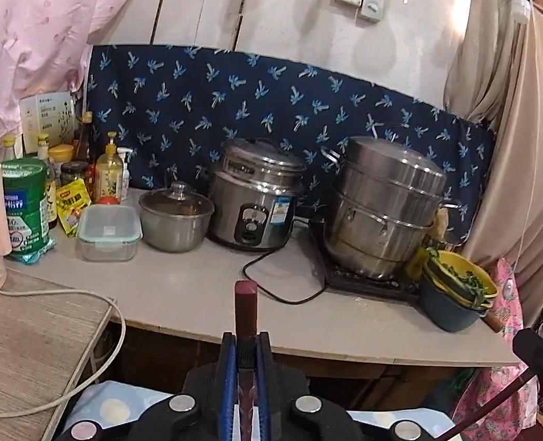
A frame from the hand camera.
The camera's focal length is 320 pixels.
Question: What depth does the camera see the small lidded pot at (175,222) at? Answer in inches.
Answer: 28.3 inches

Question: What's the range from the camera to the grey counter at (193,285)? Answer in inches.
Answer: 25.7 inches

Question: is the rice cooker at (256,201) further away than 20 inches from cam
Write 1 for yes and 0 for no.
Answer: 1

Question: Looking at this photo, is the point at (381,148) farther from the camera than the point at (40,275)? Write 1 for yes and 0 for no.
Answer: 1

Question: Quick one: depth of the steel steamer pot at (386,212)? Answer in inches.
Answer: 27.7 inches

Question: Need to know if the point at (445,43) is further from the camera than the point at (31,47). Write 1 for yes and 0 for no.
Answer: 1

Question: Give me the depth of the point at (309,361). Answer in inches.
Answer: 27.7 inches

